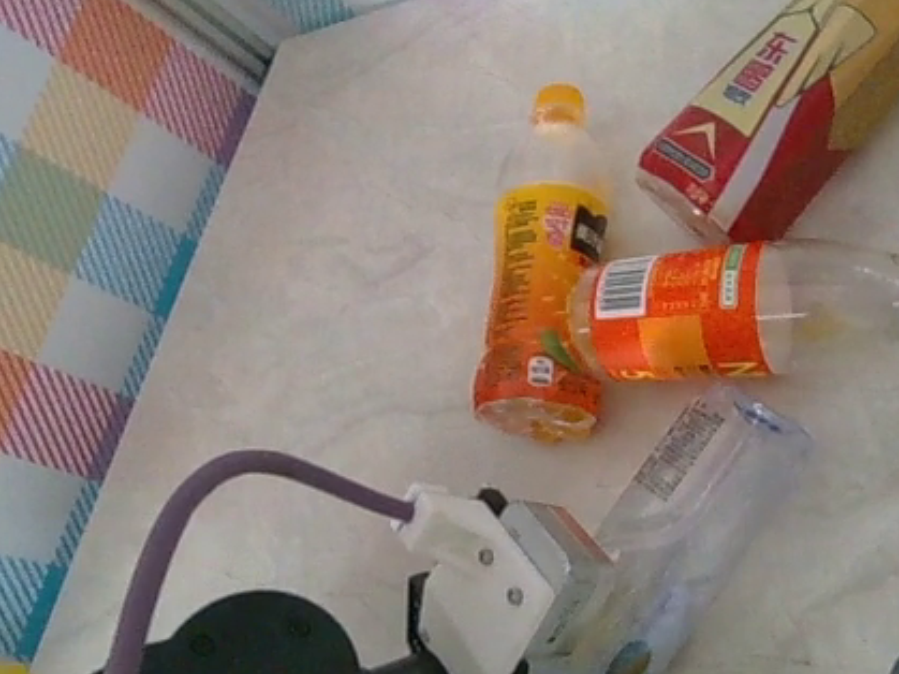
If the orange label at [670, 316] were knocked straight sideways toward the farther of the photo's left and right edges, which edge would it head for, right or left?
Left
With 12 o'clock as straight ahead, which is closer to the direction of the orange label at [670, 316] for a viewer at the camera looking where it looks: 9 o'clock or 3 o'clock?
3 o'clock
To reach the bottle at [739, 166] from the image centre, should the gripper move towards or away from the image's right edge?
Towards
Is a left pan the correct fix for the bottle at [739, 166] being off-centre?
No
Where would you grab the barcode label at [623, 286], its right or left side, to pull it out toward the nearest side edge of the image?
Right
